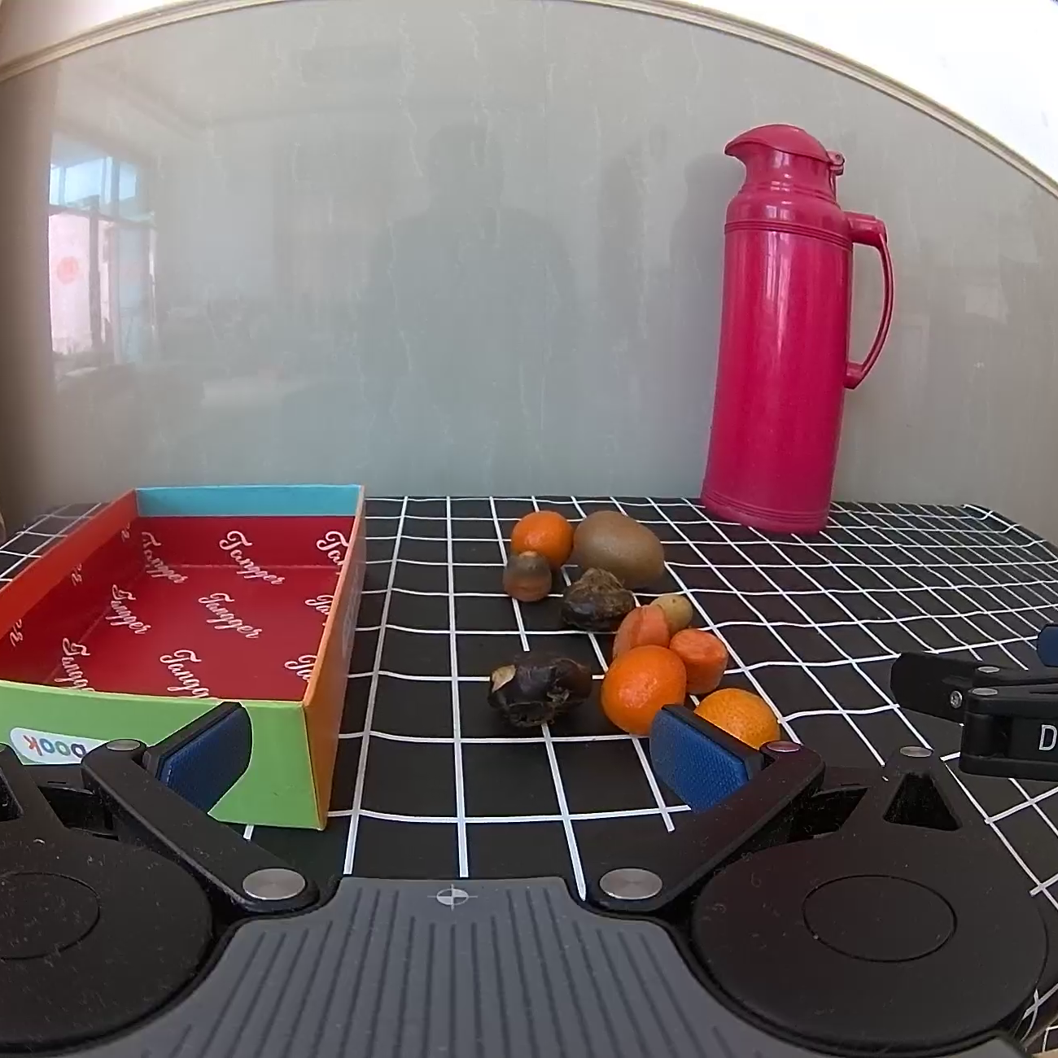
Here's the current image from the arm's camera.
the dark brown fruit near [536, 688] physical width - 1.6 inches
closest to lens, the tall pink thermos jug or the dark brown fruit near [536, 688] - The dark brown fruit
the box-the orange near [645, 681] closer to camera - The orange
